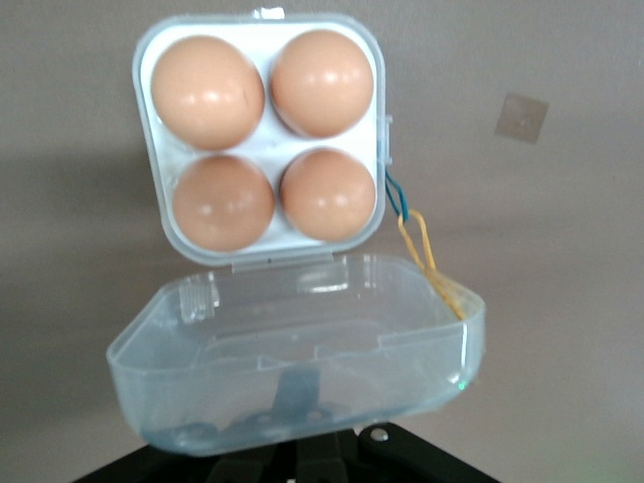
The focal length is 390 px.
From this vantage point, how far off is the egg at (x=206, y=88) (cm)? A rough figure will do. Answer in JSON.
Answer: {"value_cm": 14}
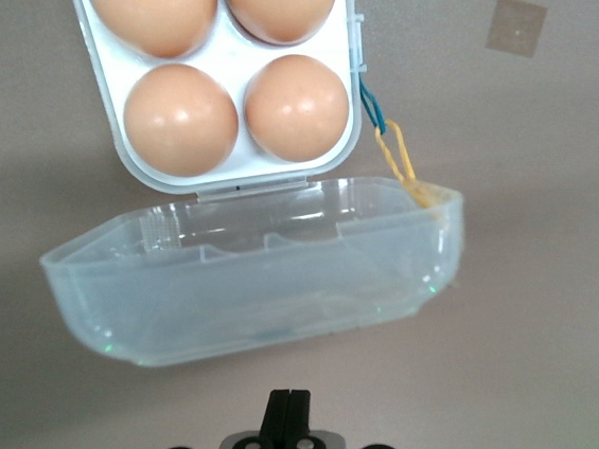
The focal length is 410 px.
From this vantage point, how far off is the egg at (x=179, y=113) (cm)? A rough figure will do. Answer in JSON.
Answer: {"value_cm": 15}
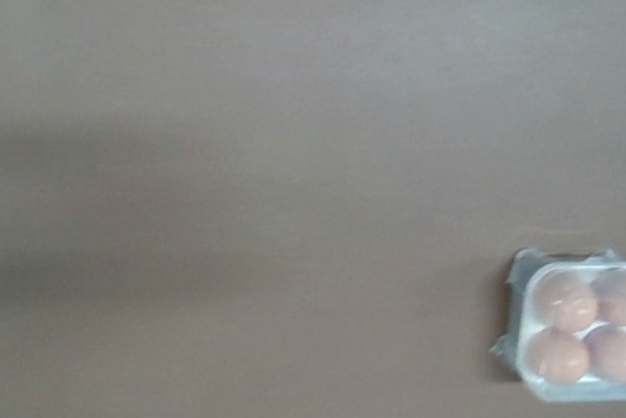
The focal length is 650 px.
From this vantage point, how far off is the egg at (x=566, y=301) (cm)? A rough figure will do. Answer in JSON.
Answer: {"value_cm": 46}
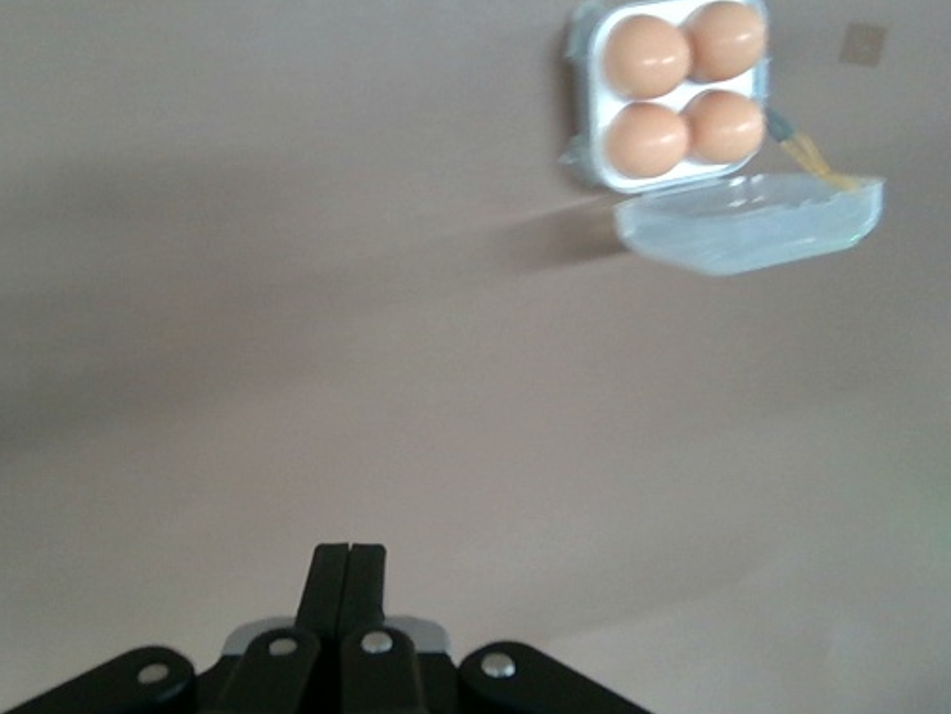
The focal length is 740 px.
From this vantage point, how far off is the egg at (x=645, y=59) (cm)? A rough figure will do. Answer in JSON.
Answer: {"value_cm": 37}
